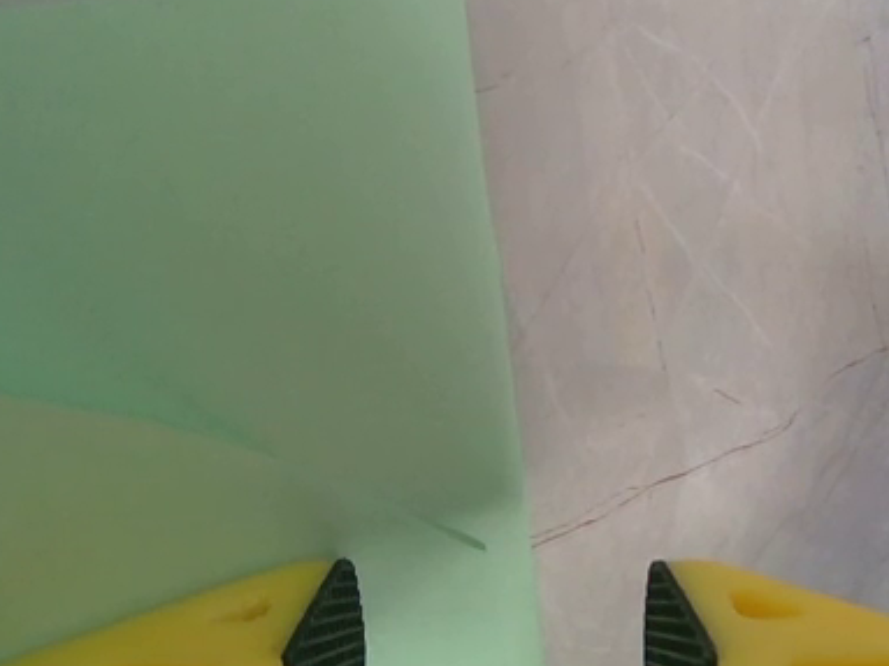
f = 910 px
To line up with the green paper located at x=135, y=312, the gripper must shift left.
